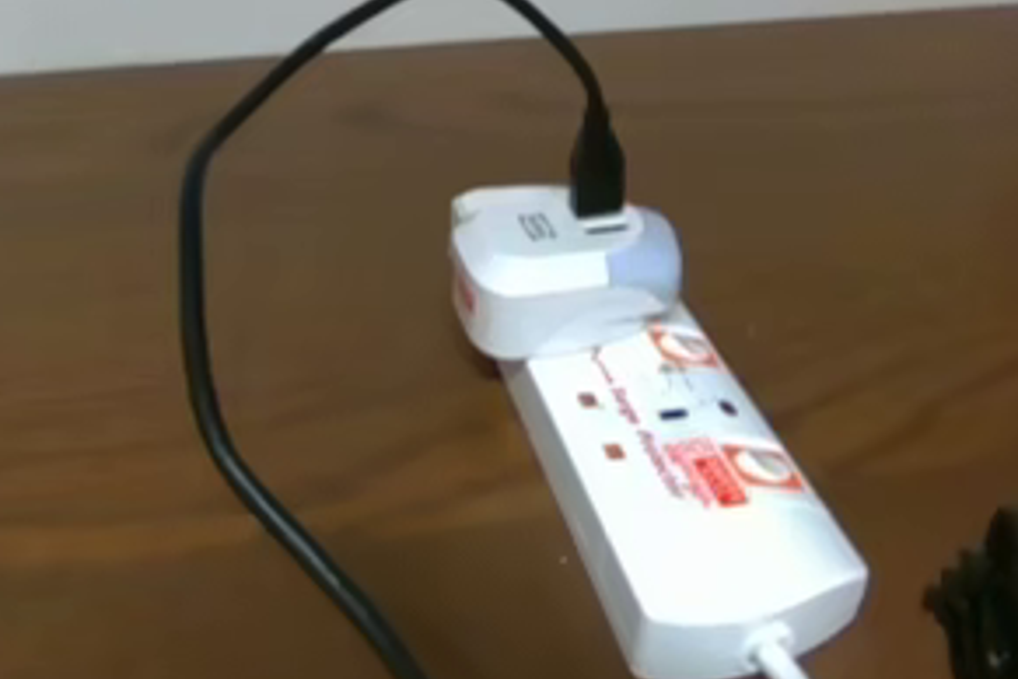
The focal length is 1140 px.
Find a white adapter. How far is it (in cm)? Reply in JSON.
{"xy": [564, 278], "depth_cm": 34.3}
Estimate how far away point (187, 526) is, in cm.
32.4
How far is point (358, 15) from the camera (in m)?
0.611
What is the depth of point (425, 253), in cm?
44.5
